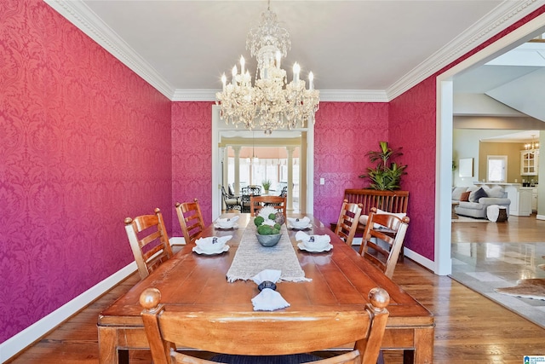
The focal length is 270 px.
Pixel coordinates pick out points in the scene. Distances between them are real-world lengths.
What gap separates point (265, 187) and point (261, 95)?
785cm

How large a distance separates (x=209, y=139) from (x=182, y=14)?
230 centimetres

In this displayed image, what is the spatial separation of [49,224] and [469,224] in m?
8.10

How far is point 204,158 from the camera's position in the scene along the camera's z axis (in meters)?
4.55

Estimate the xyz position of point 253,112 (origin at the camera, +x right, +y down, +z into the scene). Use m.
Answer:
(-0.19, -0.70, 2.67)

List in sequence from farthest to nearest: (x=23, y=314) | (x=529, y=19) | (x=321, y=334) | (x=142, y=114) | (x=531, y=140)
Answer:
(x=531, y=140), (x=142, y=114), (x=529, y=19), (x=23, y=314), (x=321, y=334)

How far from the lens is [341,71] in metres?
3.63

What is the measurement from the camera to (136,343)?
0.83 meters

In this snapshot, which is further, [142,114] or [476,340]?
[142,114]

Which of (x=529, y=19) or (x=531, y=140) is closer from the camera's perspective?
(x=529, y=19)

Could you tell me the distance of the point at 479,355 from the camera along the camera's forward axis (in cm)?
175

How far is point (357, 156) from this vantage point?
462 cm

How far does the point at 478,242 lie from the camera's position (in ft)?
15.7

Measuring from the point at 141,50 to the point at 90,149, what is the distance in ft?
4.40

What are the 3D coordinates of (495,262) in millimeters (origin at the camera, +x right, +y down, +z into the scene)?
(3003, 1079, 3617)

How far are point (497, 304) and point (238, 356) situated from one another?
2.60 meters

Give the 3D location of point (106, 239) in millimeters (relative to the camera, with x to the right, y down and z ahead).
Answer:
(-1696, 581, 2732)

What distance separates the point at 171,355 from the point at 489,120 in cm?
746

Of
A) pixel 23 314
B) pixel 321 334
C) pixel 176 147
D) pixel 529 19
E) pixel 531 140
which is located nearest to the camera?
pixel 321 334

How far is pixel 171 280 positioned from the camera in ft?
3.65

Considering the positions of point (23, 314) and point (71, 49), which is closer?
point (23, 314)

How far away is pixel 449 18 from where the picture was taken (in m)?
2.43

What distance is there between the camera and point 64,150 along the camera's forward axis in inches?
85.1
